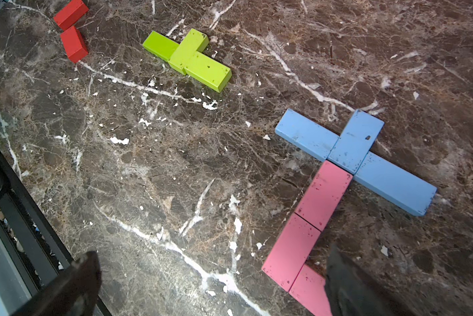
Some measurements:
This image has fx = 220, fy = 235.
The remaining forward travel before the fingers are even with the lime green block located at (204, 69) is 243 mm.
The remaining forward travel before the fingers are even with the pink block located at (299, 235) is 91 mm.
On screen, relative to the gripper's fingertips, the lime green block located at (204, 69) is higher.
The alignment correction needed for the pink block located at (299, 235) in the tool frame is 84 mm to the right and 91 mm down.
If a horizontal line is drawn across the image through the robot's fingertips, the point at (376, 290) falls below it.
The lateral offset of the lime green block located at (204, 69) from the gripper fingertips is 11 mm to the left.
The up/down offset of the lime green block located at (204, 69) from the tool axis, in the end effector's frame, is 25 mm up.
